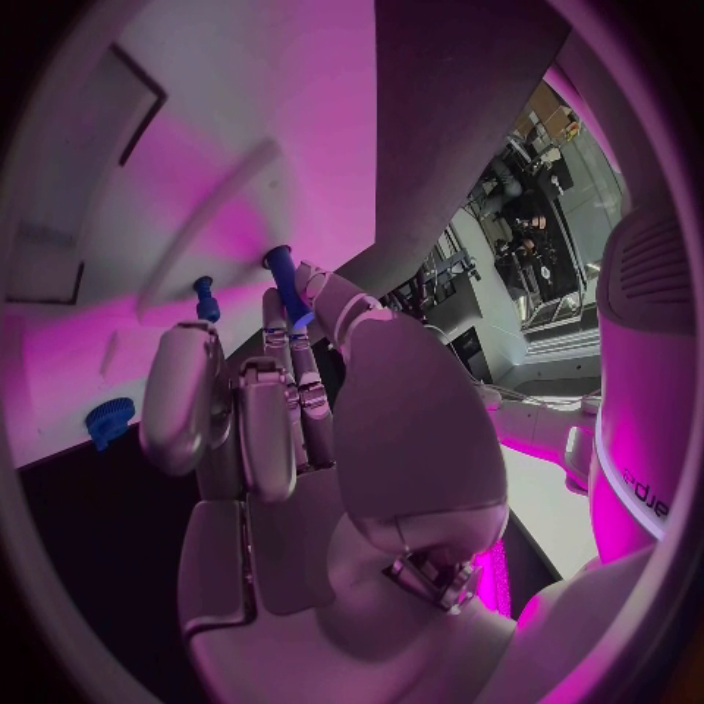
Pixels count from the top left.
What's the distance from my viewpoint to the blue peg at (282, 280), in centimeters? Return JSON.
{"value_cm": 11.9}

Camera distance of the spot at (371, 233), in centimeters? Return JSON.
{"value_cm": 19.6}

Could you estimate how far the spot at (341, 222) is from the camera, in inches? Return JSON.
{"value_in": 5.7}

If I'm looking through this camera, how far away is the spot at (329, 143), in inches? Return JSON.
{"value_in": 3.0}

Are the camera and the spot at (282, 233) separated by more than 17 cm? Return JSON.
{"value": false}

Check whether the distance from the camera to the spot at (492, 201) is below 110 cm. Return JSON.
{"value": false}

